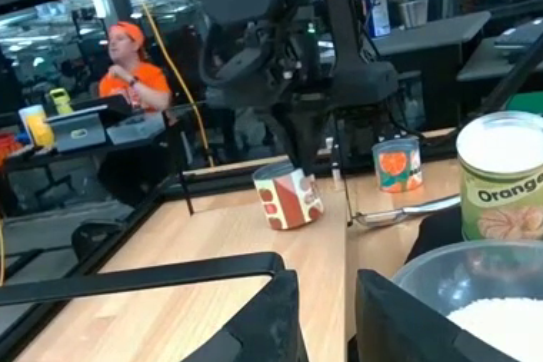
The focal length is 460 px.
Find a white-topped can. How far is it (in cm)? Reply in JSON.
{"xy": [507, 145], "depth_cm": 32.8}
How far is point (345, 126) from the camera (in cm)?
73.5
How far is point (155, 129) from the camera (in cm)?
220.5
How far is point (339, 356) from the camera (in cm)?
29.3
